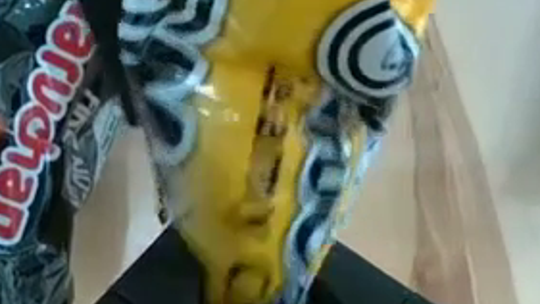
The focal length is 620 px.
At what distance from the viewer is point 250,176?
0.245 ft

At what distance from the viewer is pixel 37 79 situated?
16.4cm

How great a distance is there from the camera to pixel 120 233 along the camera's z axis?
0.204 m

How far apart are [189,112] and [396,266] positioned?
0.145m

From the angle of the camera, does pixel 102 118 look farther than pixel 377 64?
Yes

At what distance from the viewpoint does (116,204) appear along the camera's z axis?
0.674ft

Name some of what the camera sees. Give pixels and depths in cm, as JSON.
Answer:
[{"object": "yellow packet", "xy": [237, 270], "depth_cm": 7.8}]

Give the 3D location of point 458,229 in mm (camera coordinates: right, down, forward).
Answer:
(58, 24, 206)

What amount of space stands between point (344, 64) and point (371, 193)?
5.45 inches

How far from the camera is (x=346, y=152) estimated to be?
77 mm

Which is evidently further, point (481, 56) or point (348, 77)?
point (481, 56)

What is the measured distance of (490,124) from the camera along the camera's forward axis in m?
0.212

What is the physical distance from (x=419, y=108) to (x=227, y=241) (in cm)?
14.8

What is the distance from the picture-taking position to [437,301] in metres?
0.203

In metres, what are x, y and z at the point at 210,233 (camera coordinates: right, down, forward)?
(-0.008, 0.010, 0.078)

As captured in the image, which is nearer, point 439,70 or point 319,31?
point 319,31

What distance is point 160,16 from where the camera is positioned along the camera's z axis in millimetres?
73

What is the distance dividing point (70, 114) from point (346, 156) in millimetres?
112
